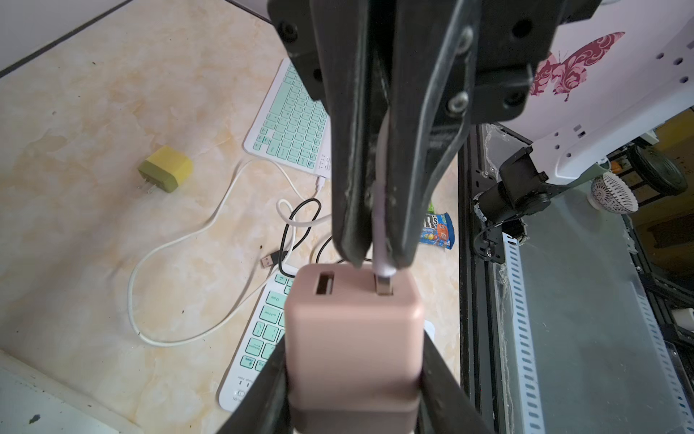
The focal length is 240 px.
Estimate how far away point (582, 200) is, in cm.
65.8
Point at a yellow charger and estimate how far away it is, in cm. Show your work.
Location: (165, 169)
Edge pixels: (152, 182), (181, 153)
Apparent size = √((181 − 152)² + (182 − 153)²) = 41 px
Actual size ≈ 5.0 cm
Depth = focal length × actual size / apparent size = 240 × 5.0 / 41 = 29.3 cm
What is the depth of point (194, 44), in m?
0.447
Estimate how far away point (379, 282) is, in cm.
7.0
